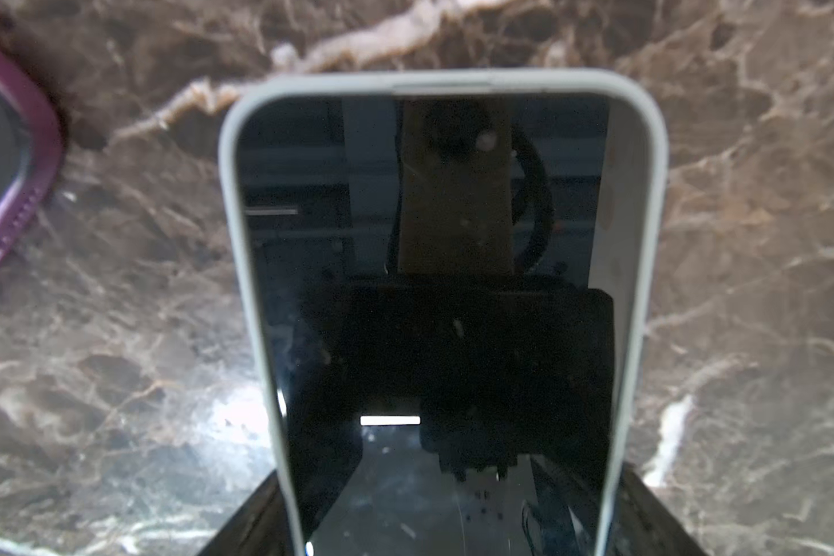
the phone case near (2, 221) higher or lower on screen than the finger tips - higher
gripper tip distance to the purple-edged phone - 109 millimeters
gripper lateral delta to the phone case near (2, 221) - left by 85 millimeters
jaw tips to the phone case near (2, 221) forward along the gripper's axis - 9 millimeters
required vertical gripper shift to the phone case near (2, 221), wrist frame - up by 62 millimeters
